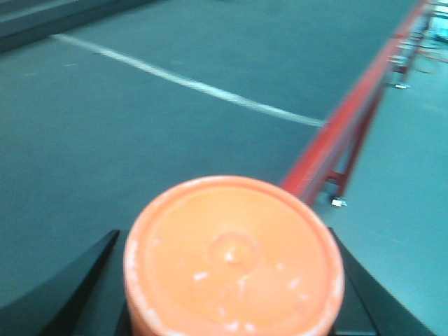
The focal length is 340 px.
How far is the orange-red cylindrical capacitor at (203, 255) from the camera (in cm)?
9.0
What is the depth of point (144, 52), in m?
1.001
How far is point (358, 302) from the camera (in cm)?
8.3
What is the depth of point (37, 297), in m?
0.079
